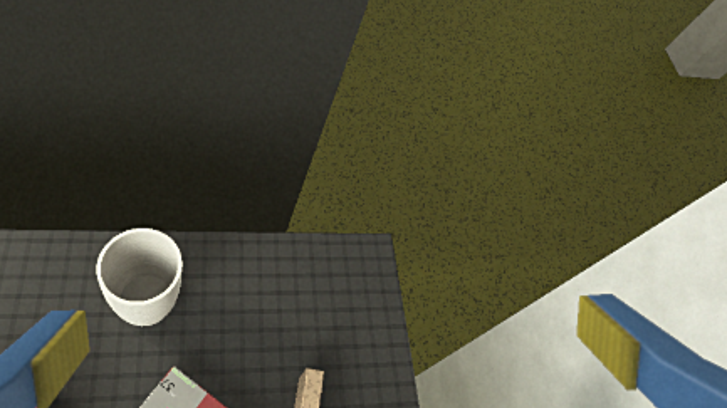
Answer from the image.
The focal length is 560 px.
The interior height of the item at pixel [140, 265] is 7 centimetres.
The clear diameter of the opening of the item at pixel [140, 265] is 5 centimetres.
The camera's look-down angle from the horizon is 58°.
